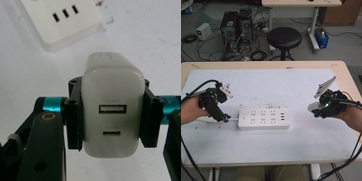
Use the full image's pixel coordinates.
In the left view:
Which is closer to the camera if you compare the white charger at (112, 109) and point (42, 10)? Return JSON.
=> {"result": "white charger at (112, 109)"}
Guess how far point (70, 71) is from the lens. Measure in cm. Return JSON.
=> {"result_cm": 23.6}
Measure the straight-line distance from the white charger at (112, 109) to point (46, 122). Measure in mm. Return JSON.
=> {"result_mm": 36}
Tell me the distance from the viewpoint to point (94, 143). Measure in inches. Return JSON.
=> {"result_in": 3.7}
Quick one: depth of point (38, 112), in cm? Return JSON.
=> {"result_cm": 8.7}
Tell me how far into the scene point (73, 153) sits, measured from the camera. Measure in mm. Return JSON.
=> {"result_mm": 223}
